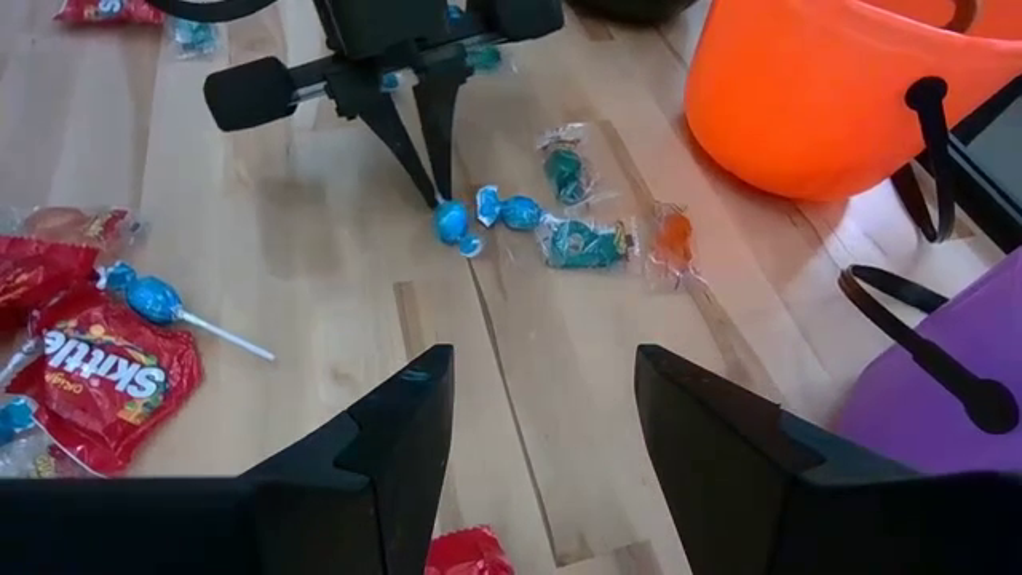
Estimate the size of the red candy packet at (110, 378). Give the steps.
Physical size: about 7.1 cm
Edge pixels: (36, 320), (162, 420)
Apparent size = sqrt((162 - 36)^2 + (420 - 320)^2) = 161 px
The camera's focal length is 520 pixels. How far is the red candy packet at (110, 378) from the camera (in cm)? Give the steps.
Depth = focal length * physical size / apparent size = 520 * 7.1 / 161 = 22.9 cm
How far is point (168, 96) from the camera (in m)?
0.34
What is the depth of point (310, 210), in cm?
30.4
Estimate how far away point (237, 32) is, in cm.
38.8
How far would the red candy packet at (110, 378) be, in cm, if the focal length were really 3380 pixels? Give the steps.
Depth = focal length * physical size / apparent size = 3380 * 7.1 / 161 = 149.1 cm
